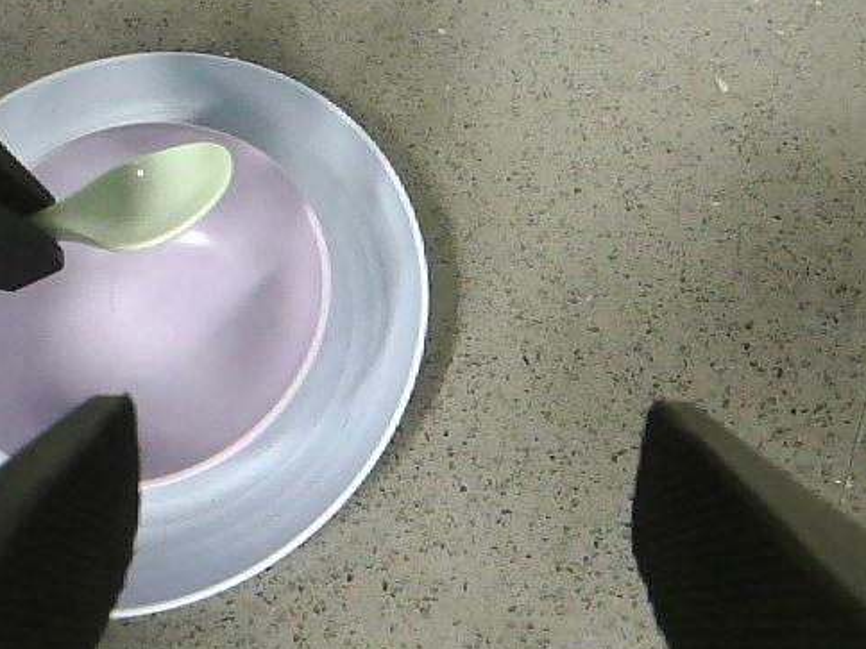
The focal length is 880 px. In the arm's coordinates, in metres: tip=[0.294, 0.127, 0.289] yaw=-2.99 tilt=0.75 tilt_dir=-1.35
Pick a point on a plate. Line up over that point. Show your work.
Plate: pixel (219, 524)
Going straight down, the gripper lands at: (422, 539)
Gap right in the picture ≈ -0.071 m
Gap up in the picture ≈ 0.005 m
Picture right, in the arm's axes = (cos(yaw), sin(yaw)) = (cos(-2.99), sin(-2.99)) = (-0.989, -0.151)
Picture up, in the arm's axes = (-sin(yaw), cos(yaw)) = (0.151, -0.989)
Move = gap right * picture right + gap up * picture up = -0.071 * (-0.989, -0.151) + 0.005 * (0.151, -0.989) = (0.071, 0.006) m
Goal = tip + move = (0.294, 0.127) + (0.071, 0.006) = (0.365, 0.133) m
Length of the move = sqrt(0.071^2 + 0.006^2) = 0.071 m
Lined up already (within 0.02 m)? 0.071 >= 0.02, so no
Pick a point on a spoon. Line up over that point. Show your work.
Spoon: pixel (154, 197)
Going straight down, the gripper lands at: (422, 539)
Gap right in the picture ≈ -0.081 m
Gap up in the picture ≈ 0.095 m
Picture right, in the arm's axes = (cos(yaw), sin(yaw)) = (cos(-2.99), sin(-2.99)) = (-0.989, -0.151)
Picture up, in the arm's axes = (-sin(yaw), cos(yaw)) = (0.151, -0.989)
Move = gap right * picture right + gap up * picture up = -0.081 * (-0.989, -0.151) + 0.095 * (0.151, -0.989) = (0.094, -0.082) m
Goal = tip + move = (0.294, 0.127) + (0.094, -0.082) = (0.388, 0.045) m
Length of the move = sqrt(0.094^2 + (-0.082)^2) = 0.125 m
Lined up already (within 0.02 m)? 0.125 >= 0.02, so no
